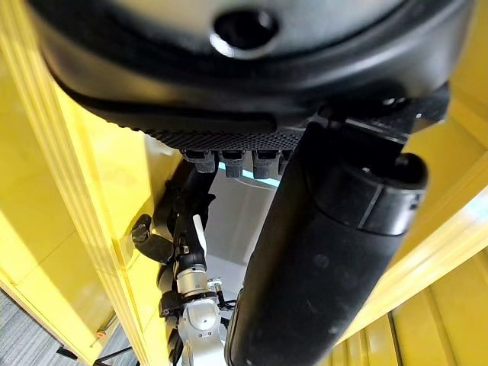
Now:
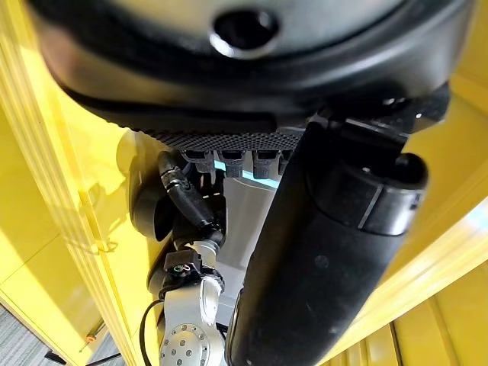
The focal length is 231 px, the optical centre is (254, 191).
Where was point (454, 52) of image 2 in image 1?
on the gripper
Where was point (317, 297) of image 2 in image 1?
on the gripper
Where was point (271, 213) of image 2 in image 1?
on the gripper
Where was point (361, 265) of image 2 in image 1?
on the gripper
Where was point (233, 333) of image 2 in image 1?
on the gripper
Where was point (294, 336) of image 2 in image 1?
on the gripper
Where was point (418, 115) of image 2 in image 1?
on the gripper
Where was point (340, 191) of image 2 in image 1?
on the gripper
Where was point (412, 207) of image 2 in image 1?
on the gripper
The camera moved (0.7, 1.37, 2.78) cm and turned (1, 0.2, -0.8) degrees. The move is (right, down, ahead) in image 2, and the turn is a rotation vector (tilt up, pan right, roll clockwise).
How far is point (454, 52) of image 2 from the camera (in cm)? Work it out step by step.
Same point in image 1: it moves with the camera, so can't triangulate
Estimated depth ~ 4.7 cm
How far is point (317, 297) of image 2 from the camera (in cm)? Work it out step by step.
Same point in image 1: it moves with the camera, so can't triangulate
Estimated depth ~ 6.7 cm
